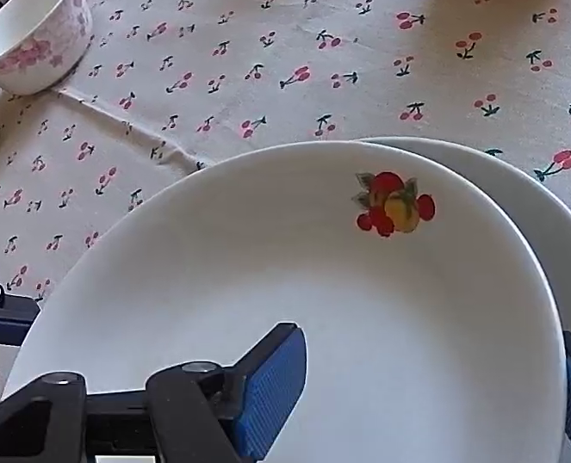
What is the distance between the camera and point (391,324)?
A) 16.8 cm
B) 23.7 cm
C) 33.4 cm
A

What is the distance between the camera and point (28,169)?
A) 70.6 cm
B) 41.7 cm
B

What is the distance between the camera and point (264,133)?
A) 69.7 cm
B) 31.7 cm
B

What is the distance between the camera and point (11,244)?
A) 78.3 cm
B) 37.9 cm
B

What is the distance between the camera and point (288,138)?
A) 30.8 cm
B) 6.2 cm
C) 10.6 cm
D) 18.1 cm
A

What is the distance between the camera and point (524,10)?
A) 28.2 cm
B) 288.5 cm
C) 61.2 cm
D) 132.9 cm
A

